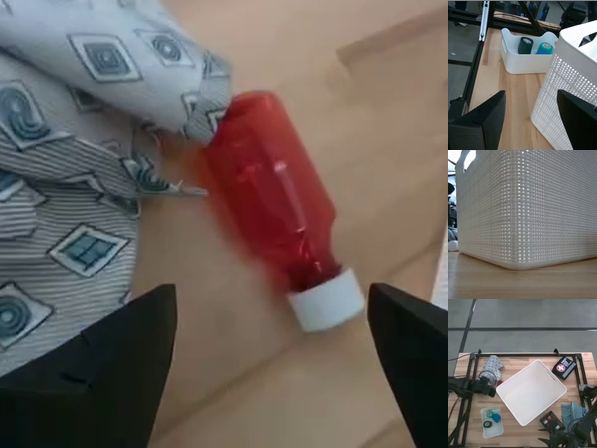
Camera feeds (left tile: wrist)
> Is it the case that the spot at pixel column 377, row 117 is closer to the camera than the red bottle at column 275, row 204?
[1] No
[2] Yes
[1] No
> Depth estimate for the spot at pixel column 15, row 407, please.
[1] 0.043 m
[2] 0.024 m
[1] 0.043 m
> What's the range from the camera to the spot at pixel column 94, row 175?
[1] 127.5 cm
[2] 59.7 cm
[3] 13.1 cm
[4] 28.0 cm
[3] 13.1 cm
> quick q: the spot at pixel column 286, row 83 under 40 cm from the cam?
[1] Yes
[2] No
[1] Yes
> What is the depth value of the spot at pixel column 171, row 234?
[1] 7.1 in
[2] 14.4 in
[1] 7.1 in
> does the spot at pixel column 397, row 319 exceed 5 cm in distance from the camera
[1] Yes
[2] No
[1] Yes
